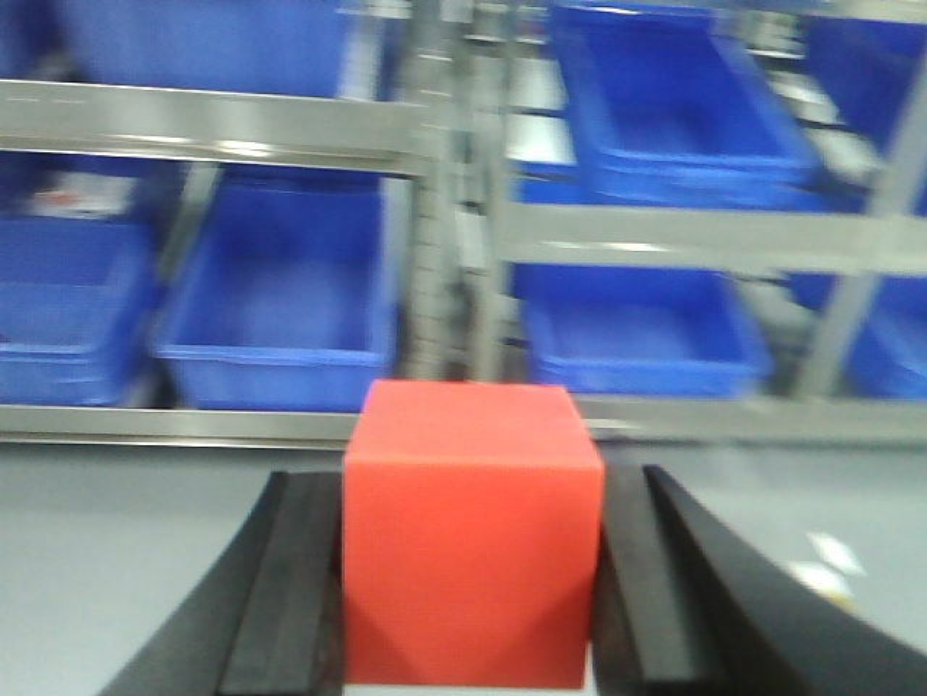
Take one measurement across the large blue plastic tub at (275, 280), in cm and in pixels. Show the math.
Actual size: about 45.7 cm
Endpoints: (272, 410), (279, 182)
Size in the image = sqrt((279 - 272)^2 + (410 - 182)^2) = 228 px
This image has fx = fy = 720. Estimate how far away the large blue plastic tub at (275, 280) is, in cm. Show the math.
Depth = focal length * actual size / size in the image = 720 * 45.7 / 228 = 144.3 cm
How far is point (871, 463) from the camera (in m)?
1.55
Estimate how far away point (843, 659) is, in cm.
7.1
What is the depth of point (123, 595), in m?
1.11
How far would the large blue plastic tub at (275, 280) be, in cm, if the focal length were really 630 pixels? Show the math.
Depth = focal length * actual size / size in the image = 630 * 45.7 / 228 = 126.3 cm
